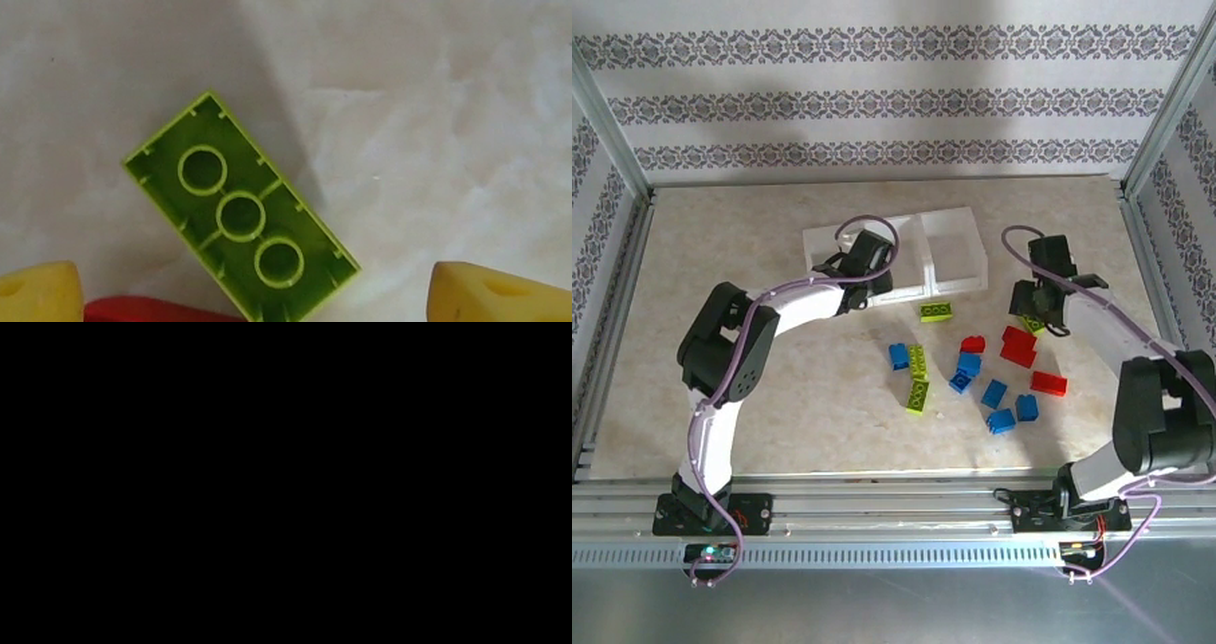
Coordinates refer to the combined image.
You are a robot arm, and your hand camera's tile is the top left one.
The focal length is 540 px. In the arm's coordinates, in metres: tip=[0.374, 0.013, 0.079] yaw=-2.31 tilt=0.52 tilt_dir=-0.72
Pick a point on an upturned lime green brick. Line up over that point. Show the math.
Upturned lime green brick: at (241, 218)
Spot straight below the gripper: (257, 230)
Gap right in the image: about -0.004 m
Gap up in the image: about 0.003 m
Image right, in the arm's axes = (cos(yaw), sin(yaw)) = (cos(-2.31), sin(-2.31)) = (-0.674, -0.739)
Image up, in the arm's axes = (-sin(yaw), cos(yaw)) = (0.739, -0.674)
Move = gap right * image right + gap up * image up = -0.004 * (-0.674, -0.739) + 0.003 * (0.739, -0.674) = (0.005, 0.001) m
New position = tip + move = (0.374, 0.013) + (0.005, 0.001) = (0.379, 0.014) m
Distance to move = sqrt(0.005^2 + 0.001^2) = 0.005 m
Lined up before moving (within 0.02 m)? 0.005 < 0.02, so yes
